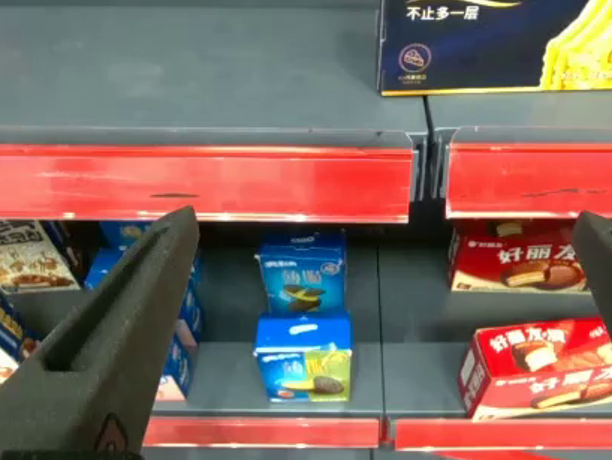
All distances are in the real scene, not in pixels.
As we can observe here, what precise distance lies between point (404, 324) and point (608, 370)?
0.24m

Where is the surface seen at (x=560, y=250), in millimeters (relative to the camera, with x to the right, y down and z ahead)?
(320, 26, 585)

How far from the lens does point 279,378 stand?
541mm

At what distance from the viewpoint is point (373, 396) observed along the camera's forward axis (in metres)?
0.58

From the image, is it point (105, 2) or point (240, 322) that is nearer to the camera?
point (105, 2)

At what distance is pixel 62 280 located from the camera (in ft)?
2.27

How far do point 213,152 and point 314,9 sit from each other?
0.15 metres

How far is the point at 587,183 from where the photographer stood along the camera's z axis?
0.805ft

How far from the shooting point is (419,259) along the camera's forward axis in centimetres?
69.0

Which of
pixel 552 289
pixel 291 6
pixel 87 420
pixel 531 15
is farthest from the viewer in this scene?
pixel 552 289

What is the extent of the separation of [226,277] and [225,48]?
1.405ft

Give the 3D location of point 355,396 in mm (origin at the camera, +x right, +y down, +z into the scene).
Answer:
(61, 201, 585)

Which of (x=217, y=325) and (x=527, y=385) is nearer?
(x=527, y=385)

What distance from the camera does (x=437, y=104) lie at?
0.857 ft

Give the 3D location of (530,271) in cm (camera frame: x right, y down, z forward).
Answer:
(29.6, 5.5, 61.8)

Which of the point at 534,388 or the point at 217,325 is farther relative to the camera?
the point at 217,325

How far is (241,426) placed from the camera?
591 mm

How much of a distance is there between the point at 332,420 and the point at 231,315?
7.59 inches

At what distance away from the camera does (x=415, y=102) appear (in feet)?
0.87

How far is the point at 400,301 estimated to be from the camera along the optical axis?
65.5 centimetres

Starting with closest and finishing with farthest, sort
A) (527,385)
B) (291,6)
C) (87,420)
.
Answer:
(87,420) < (291,6) < (527,385)

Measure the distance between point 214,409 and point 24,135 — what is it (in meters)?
0.41

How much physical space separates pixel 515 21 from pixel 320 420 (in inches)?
19.02
